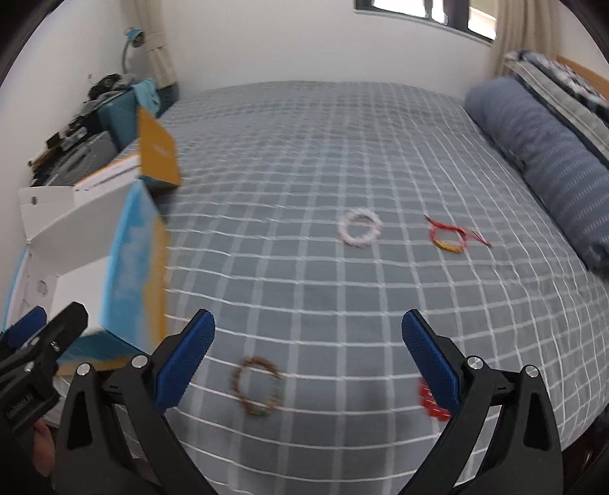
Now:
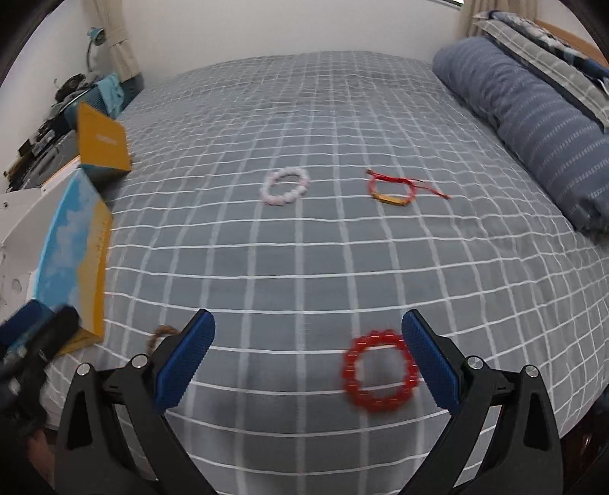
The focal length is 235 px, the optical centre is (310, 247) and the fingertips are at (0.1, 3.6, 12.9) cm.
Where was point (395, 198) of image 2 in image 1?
[451, 246]
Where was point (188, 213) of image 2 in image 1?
[264, 244]
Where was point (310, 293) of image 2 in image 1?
[394, 329]
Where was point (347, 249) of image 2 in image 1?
[420, 291]
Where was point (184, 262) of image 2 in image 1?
[269, 295]
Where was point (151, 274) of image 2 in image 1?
[231, 304]
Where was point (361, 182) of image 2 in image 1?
[424, 229]
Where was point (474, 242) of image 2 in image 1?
[510, 285]
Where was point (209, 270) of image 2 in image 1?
[299, 305]
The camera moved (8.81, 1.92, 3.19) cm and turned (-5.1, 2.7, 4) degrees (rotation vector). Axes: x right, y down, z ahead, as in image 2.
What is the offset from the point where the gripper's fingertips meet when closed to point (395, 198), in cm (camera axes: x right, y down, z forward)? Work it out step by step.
Same point in image 1: (451, 246)
Lens distortion: too large to triangulate
Estimated depth ≈ 28.3 cm
Right of the camera ≈ 10.8 cm
Down from the camera ≈ -6.3 cm
Offset = (right, down, depth) − fingertips = (10.8, -6.3, 28.3) − (0.1, 3.6, 12.9) = (10.7, -9.9, 15.4) cm
Between the fingers? no
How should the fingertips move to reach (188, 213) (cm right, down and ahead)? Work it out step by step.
Same point in image 1: (264, 244)
Lens distortion: too large to triangulate
Estimated depth ≈ 29.3 cm
Right of the camera ≈ -17.0 cm
Down from the camera ≈ -4.8 cm
Offset = (right, down, depth) − fingertips = (-17.0, -4.8, 29.3) − (0.1, 3.6, 12.9) = (-17.1, -8.4, 16.4) cm
Between the fingers? no
